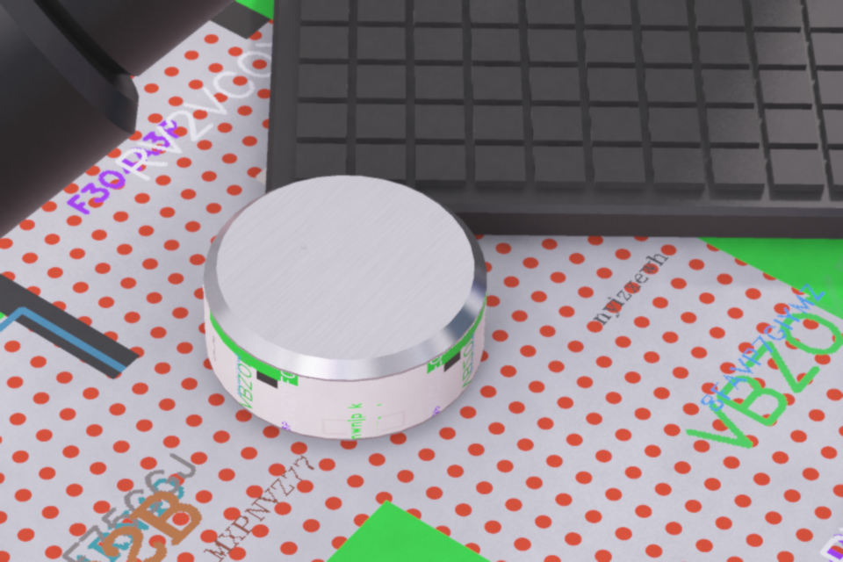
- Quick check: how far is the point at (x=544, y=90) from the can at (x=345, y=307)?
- 13.4 centimetres
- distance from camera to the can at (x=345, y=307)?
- 84.6 centimetres
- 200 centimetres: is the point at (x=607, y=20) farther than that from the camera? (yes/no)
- no
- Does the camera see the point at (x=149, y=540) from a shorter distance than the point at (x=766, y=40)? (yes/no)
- yes
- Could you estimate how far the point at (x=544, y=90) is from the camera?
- 94.1 centimetres
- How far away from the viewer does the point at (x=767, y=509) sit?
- 84.1 centimetres
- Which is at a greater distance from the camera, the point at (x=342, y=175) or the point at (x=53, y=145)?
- the point at (x=342, y=175)
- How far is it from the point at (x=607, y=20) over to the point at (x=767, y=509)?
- 20.2 centimetres
